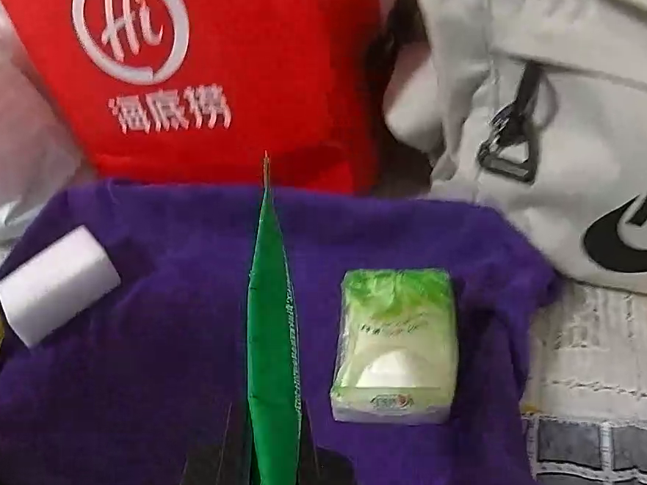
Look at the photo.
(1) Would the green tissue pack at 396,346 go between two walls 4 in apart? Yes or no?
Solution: yes
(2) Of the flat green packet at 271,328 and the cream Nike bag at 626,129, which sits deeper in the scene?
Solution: It's the cream Nike bag.
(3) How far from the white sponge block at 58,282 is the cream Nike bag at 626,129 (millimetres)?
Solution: Around 330 mm.
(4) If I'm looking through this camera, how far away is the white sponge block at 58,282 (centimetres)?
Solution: Looks like 27 cm.
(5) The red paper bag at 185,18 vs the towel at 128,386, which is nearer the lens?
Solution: Looks like the red paper bag.
